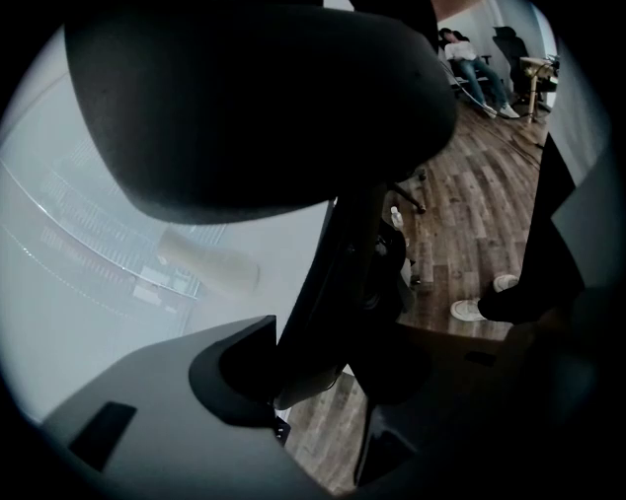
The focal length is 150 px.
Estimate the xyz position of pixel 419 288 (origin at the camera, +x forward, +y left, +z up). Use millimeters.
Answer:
(852, -702, -257)

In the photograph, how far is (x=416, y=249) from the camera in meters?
0.966

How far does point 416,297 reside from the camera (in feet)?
2.756

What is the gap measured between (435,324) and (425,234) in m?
0.636

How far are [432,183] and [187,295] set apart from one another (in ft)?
6.184

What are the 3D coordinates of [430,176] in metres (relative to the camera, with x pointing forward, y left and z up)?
(1.086, -1.086, 0.683)

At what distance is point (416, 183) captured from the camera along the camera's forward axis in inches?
45.61

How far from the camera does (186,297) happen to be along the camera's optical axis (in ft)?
1.746

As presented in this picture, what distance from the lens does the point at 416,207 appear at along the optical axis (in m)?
1.080

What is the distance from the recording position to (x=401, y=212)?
1.155m

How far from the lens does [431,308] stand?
29.59 inches

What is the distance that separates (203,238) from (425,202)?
1553mm

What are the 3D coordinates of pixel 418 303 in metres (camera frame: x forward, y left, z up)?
(0.819, -0.679, -0.346)

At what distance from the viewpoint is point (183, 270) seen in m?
0.533

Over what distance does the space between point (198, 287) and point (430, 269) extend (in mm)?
1353

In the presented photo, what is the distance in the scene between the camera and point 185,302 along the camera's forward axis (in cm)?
52.6
